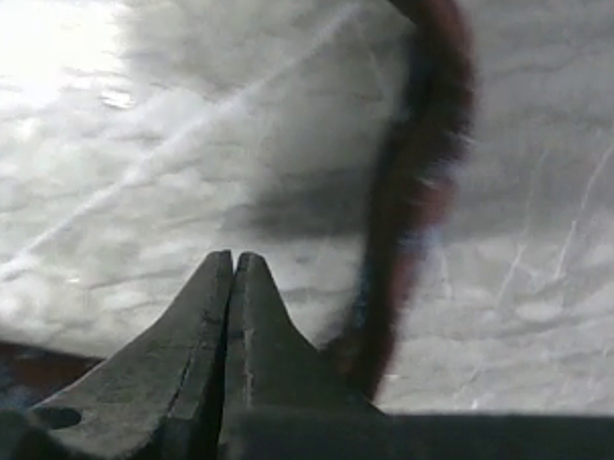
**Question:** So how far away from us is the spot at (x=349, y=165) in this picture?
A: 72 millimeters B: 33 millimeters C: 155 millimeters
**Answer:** C

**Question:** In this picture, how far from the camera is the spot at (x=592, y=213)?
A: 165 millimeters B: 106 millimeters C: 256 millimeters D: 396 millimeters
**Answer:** A

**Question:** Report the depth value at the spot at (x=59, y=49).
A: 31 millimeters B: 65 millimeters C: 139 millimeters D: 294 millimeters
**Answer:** C

